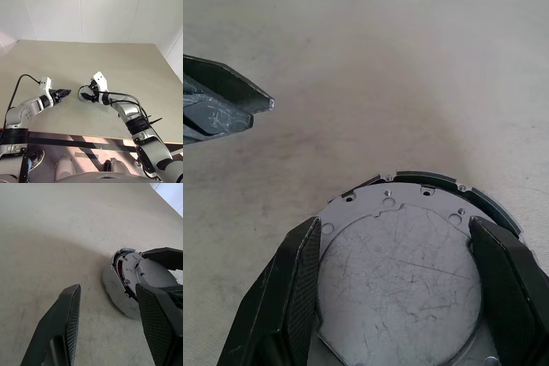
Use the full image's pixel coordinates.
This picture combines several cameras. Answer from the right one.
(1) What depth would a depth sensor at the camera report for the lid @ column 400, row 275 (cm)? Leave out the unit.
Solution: 9.2
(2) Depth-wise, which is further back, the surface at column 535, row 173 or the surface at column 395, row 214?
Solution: surface at column 535, row 173
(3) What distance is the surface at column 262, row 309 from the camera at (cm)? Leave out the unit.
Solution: 6.5
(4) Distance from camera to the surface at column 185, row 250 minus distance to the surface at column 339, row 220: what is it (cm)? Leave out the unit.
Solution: 2.9
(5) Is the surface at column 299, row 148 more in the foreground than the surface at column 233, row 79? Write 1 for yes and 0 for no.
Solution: 0
